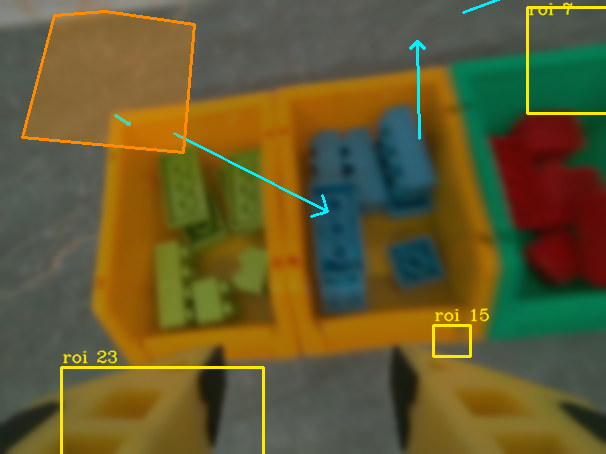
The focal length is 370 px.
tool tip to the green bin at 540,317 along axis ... 11.4 centimetres
